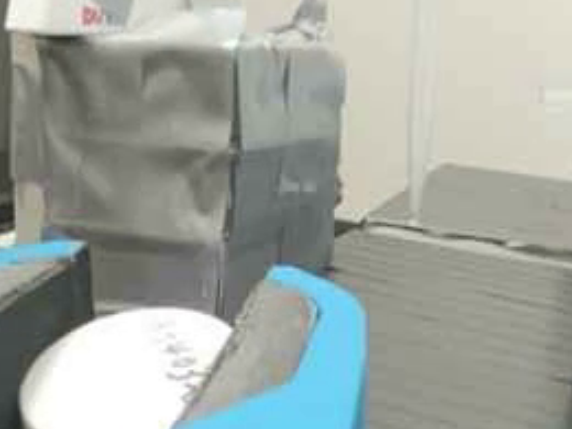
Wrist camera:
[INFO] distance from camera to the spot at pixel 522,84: 115 cm.
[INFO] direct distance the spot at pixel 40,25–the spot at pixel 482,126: 87 cm.
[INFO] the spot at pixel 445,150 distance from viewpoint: 122 cm.
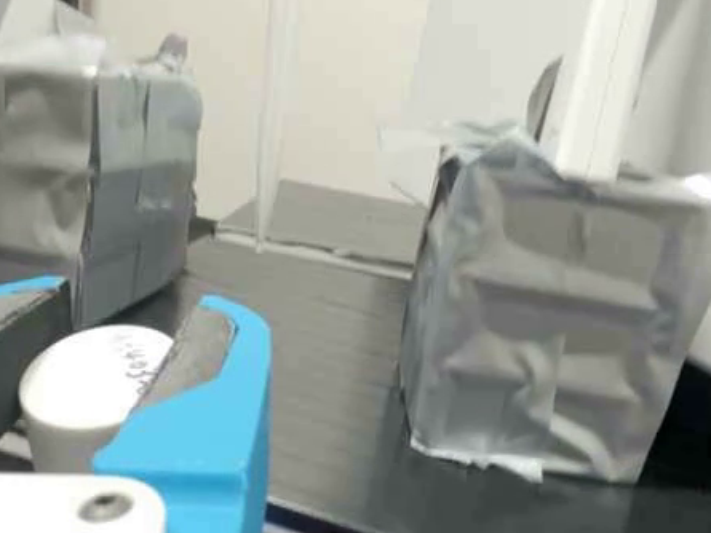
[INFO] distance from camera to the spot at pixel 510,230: 24 cm.
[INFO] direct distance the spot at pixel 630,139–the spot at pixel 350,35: 81 cm.
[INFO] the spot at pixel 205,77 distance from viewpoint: 112 cm.
